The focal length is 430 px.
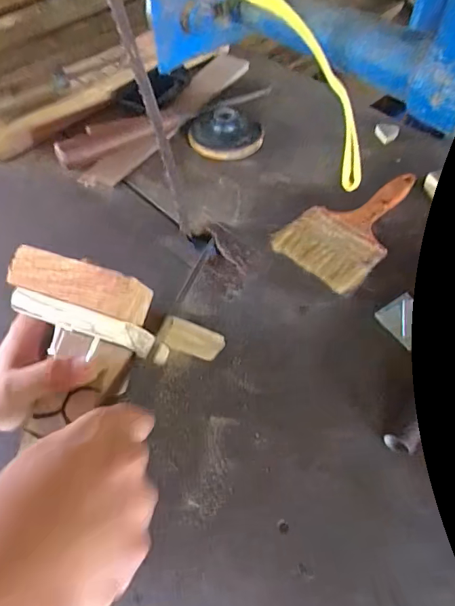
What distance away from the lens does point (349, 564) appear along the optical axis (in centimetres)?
28.3

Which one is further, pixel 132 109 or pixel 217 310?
pixel 132 109

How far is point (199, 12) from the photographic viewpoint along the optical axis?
0.237m

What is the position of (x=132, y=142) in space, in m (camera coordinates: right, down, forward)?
(-0.114, -0.193, 0.520)

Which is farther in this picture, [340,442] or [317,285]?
[317,285]

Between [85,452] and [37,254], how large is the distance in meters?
0.111

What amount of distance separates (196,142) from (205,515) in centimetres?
40.3

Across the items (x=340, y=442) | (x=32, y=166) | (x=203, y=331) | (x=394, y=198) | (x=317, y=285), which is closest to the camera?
(x=340, y=442)

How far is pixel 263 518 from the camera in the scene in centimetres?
30.1

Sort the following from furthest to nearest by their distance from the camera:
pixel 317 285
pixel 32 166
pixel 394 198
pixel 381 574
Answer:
pixel 32 166 > pixel 394 198 > pixel 317 285 > pixel 381 574

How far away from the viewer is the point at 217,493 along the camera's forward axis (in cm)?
31.0

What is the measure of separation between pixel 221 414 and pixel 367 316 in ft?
0.517

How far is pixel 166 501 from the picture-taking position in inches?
12.00

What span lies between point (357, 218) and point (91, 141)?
320 millimetres

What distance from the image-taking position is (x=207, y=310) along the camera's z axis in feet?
1.299

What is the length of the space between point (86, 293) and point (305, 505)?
20.9 centimetres

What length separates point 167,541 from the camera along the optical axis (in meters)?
0.292

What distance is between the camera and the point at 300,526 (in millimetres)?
298

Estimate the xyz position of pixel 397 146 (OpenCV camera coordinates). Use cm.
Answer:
(20.6, -19.1, 52.6)

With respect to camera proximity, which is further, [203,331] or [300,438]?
[203,331]

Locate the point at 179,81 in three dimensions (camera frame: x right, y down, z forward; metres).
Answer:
(-0.063, -0.292, 0.570)

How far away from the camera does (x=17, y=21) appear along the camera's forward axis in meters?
1.264

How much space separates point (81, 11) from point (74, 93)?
993mm
